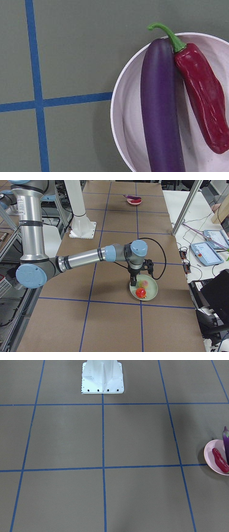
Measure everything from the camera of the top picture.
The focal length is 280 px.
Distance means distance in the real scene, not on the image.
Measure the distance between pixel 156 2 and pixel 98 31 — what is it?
3.50 inches

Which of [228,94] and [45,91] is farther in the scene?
[228,94]

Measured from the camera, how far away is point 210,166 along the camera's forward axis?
38.7 centimetres

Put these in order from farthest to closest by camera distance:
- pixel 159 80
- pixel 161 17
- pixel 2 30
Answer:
pixel 161 17
pixel 2 30
pixel 159 80

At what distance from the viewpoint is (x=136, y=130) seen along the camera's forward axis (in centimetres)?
37.5

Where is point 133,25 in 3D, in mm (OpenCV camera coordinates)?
(25, -80, 380)

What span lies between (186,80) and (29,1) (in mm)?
225

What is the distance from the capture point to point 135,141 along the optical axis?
374 millimetres

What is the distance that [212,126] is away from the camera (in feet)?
1.185

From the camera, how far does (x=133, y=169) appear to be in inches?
13.85

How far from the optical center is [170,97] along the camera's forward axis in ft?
1.085

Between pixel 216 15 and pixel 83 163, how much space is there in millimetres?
266

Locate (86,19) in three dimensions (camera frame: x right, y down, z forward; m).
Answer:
(-0.037, -0.088, 0.372)

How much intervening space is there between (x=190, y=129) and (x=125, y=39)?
0.146 metres

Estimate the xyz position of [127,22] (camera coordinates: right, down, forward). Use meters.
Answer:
(0.018, -0.085, 0.379)

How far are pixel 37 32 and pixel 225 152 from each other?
290 mm

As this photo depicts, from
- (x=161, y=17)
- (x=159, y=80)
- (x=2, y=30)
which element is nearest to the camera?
(x=159, y=80)

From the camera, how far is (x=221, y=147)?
364 millimetres

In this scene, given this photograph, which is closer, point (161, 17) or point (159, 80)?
point (159, 80)

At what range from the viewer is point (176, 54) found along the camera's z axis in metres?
0.352

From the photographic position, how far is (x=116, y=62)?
1.238 ft

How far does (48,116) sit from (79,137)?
4.8 cm

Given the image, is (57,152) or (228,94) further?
(228,94)
